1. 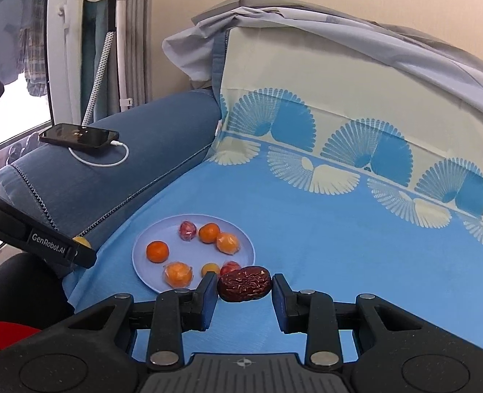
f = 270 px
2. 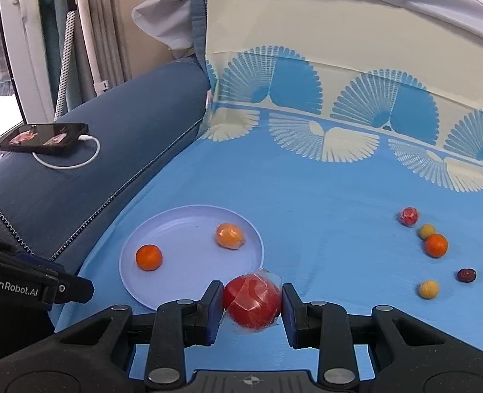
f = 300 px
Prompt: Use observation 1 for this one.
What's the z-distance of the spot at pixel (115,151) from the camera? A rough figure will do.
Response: Roughly 45 centimetres.

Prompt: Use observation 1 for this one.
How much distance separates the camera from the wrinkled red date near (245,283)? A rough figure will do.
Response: Roughly 13 centimetres.

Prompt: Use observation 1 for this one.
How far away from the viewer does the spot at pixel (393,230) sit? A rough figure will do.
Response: Roughly 55 centimetres.

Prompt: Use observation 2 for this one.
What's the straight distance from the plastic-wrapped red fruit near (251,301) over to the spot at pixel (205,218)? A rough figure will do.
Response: Roughly 35 centimetres.

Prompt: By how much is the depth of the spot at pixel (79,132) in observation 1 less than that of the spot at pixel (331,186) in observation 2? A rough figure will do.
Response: 10 centimetres.

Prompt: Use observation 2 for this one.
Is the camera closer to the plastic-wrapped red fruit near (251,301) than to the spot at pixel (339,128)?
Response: Yes.

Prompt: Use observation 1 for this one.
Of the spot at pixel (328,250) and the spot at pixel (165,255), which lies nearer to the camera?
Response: The spot at pixel (165,255).

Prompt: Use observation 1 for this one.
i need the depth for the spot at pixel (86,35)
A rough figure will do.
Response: Roughly 79 centimetres.

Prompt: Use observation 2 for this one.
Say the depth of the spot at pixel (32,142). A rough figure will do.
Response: Roughly 37 centimetres.

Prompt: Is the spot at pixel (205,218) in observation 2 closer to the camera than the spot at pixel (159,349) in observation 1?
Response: No.

